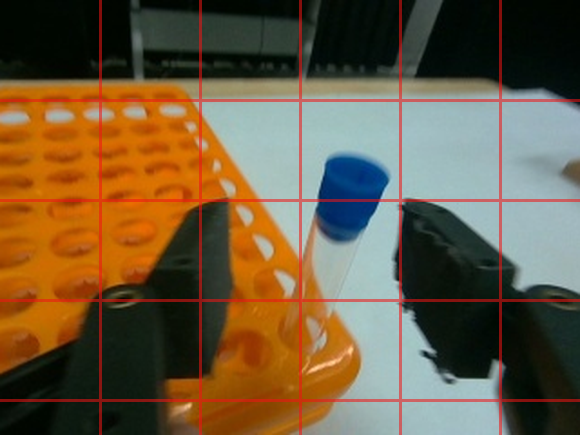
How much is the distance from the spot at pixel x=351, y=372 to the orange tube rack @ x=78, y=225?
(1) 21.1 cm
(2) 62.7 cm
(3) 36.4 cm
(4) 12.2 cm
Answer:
(4)
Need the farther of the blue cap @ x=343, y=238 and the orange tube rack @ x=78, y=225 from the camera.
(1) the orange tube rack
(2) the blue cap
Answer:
(1)
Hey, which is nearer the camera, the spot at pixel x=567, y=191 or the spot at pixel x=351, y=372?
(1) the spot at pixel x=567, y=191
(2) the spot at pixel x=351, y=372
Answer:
(2)
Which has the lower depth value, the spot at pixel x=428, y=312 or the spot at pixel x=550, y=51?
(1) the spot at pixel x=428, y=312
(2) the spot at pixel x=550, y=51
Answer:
(1)
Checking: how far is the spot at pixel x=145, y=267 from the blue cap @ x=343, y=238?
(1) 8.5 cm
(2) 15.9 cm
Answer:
(1)
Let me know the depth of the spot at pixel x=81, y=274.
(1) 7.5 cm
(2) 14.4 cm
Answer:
(2)
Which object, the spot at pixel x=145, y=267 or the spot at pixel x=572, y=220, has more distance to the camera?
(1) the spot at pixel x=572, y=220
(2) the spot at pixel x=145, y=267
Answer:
(1)
